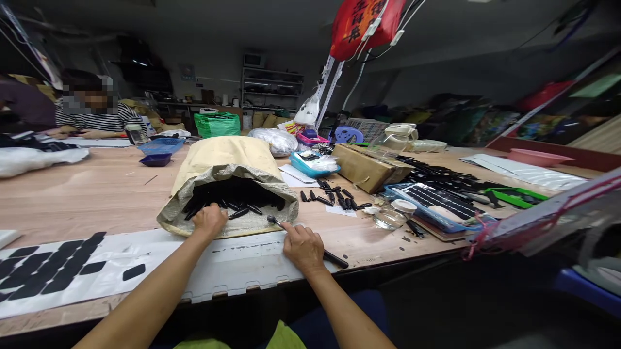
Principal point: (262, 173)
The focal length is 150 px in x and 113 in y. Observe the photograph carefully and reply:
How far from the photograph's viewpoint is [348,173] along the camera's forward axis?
2.616 feet

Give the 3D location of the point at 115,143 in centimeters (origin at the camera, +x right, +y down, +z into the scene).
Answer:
(-104.9, -28.9, 108.1)

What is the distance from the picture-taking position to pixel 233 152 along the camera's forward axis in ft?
1.957

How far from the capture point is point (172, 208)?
16.96 inches

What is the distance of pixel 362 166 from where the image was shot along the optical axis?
0.712 m

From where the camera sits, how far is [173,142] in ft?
3.553

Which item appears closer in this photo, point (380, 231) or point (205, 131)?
point (380, 231)

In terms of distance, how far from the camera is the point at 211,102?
4.236m

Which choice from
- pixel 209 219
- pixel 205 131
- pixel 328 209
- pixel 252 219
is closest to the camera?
pixel 209 219

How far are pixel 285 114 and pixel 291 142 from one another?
3.111 m

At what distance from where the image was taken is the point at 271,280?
1.081ft

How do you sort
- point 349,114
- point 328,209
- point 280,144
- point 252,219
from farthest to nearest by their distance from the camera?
point 349,114 → point 280,144 → point 328,209 → point 252,219

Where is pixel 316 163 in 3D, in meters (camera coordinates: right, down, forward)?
(0.291, -0.070, 0.797)

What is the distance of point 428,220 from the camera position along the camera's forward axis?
52.9 centimetres

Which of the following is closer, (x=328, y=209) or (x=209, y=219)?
(x=209, y=219)

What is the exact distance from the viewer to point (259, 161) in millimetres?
591

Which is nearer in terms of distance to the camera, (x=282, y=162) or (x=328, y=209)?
(x=328, y=209)

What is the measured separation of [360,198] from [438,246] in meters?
0.268

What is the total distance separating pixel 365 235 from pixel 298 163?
0.506 meters

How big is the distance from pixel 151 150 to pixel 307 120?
45.35 inches

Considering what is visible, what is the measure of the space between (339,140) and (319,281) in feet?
6.035

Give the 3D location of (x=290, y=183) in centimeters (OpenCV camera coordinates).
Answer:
(13.9, 6.3, 73.0)

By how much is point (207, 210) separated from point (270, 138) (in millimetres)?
732
